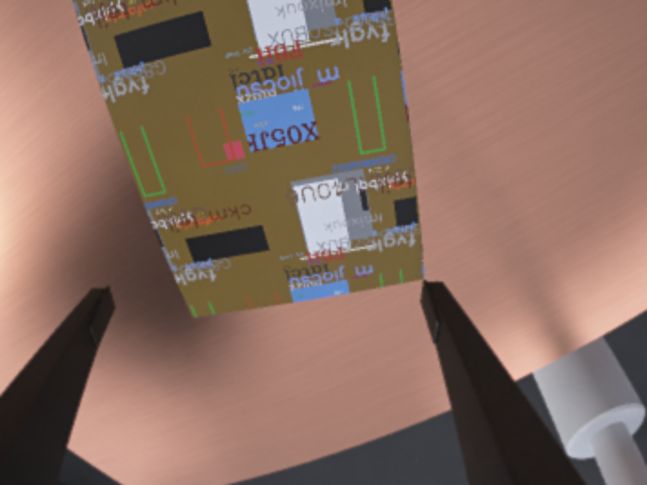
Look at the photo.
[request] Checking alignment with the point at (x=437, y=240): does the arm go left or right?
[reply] Right, that's it.
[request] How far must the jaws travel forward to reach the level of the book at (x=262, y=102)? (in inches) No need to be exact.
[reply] Estimated 5 in.
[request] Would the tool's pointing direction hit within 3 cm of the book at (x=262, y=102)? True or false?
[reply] true
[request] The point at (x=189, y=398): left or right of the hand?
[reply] Should be left.
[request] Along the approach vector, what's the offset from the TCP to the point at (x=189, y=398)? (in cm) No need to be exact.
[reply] Estimated 16 cm.
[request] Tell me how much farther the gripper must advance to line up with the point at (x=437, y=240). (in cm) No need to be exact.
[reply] That'd be 15 cm.
